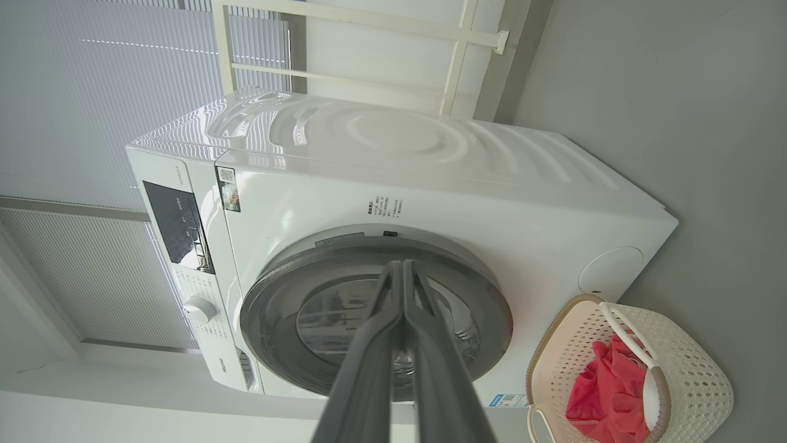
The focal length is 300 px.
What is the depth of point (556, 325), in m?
0.517
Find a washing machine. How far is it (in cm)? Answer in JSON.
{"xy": [304, 188], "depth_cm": 41.9}
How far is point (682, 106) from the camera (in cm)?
51.2
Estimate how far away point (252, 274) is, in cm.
50.1
